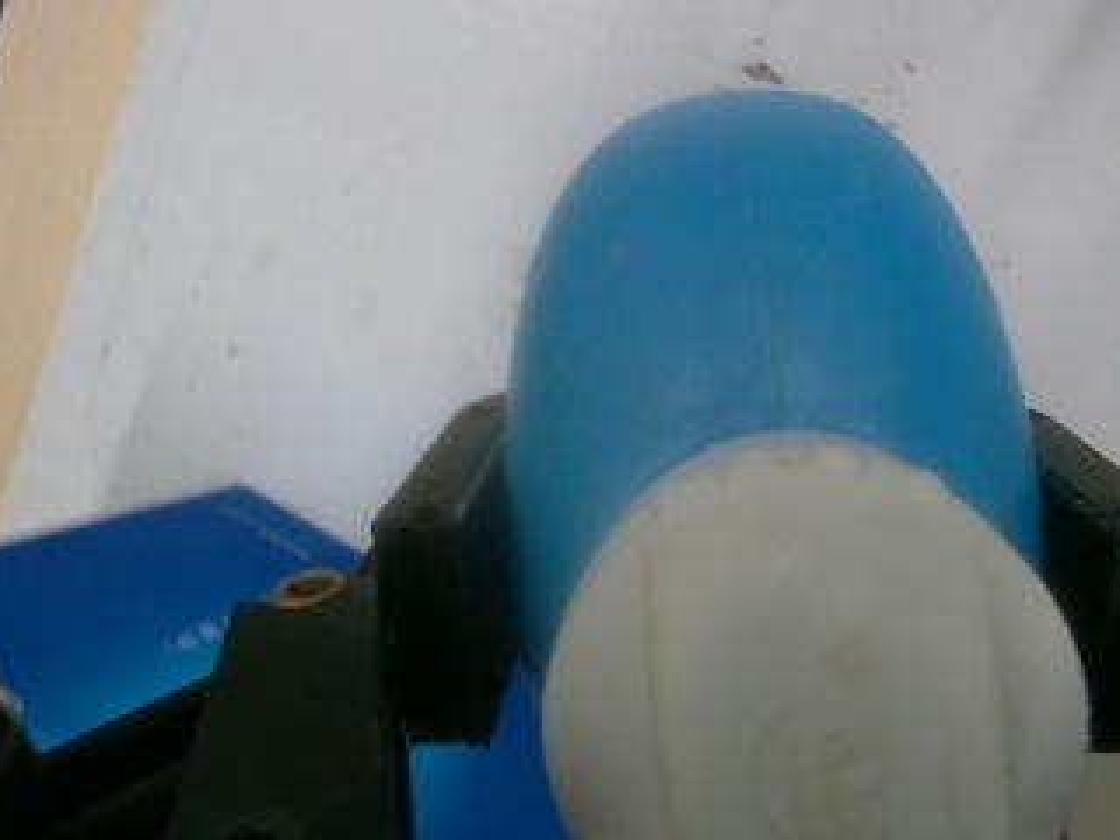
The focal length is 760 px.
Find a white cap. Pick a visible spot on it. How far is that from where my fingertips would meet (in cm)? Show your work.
Where the fingertips would meet: at (741, 464), depth ~ 11.2 cm
White cap: at (813, 684), depth ~ 5.4 cm
Ahead = object depth - fingertip depth = 5.4 - 11.2 = -5.8 cm
Right of the fingertips ~ 0.0 cm
Down from the fingertips ~ 1.2 cm
Total distance = sqrt(ahead**2 + right**2 + down**2) = sqrt((-5.8)**2 + 0.0**2 + 1.2**2) = 5.9 cm
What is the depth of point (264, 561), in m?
0.308
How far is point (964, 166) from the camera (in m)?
0.288
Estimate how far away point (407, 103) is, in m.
0.320
